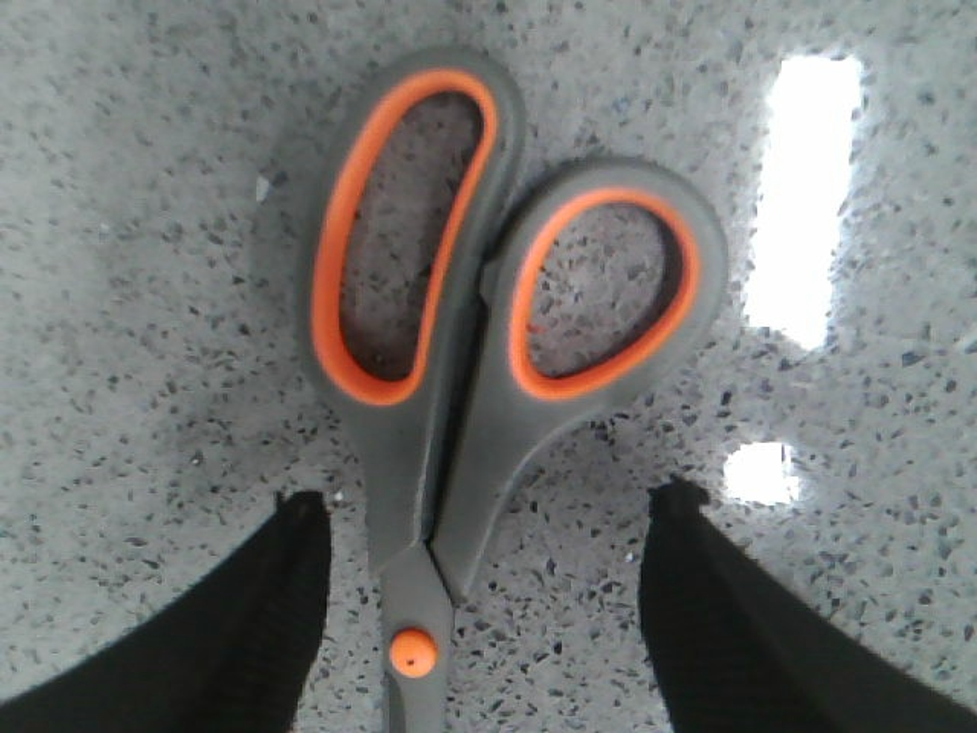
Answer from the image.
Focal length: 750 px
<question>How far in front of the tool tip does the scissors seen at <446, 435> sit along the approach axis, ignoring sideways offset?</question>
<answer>3.9 centimetres.</answer>
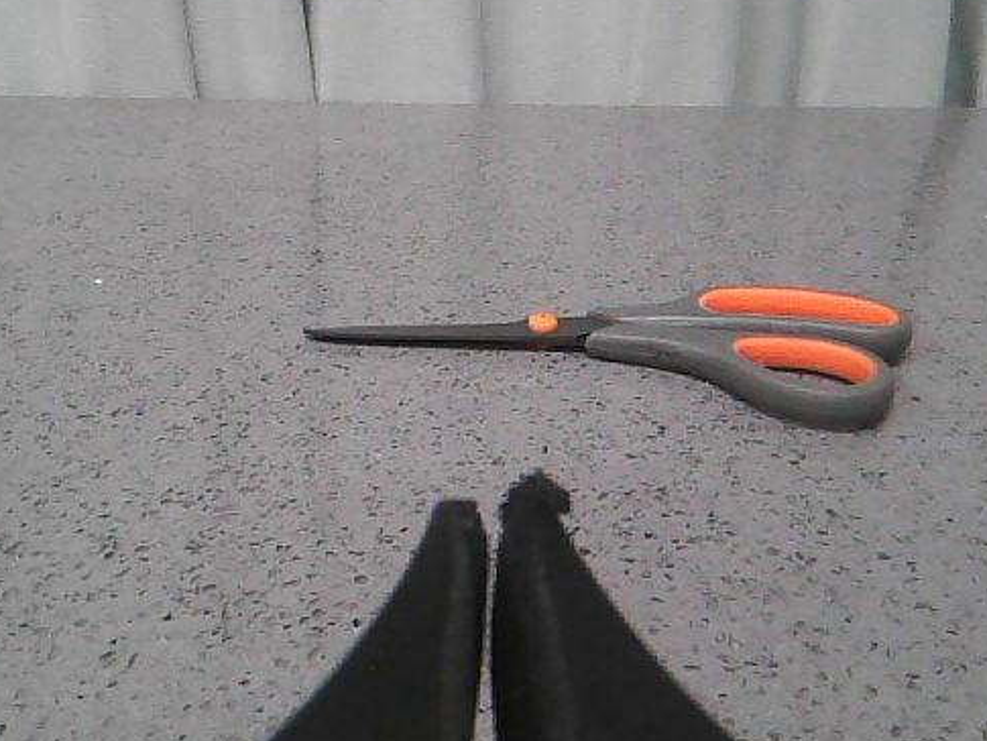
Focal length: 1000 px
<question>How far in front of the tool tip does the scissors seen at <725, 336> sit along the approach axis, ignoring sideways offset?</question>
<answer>20.4 centimetres.</answer>
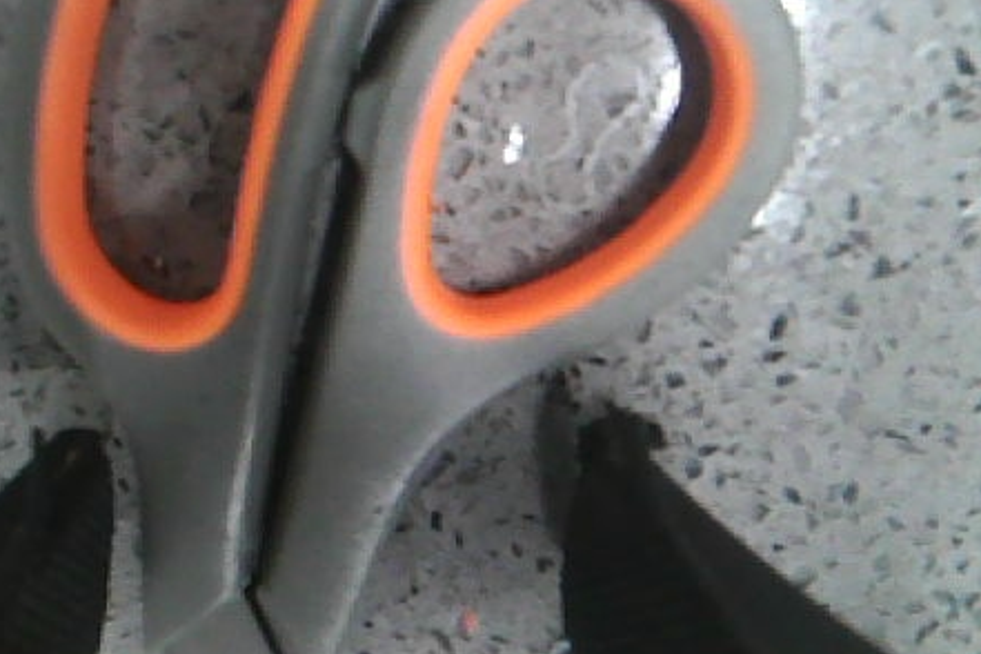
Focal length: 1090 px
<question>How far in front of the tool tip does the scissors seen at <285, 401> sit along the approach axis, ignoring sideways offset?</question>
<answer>1.2 centimetres.</answer>
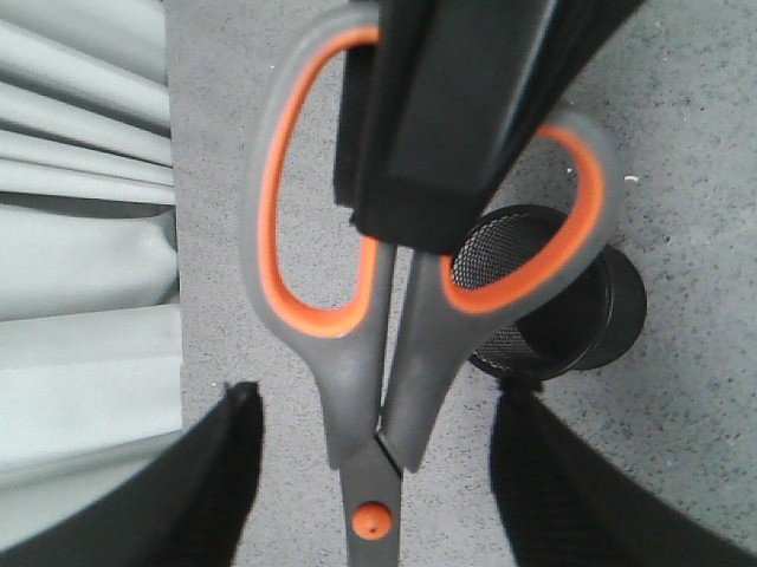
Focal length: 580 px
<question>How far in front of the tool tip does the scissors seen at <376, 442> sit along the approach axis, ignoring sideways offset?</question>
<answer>1.0 centimetres.</answer>
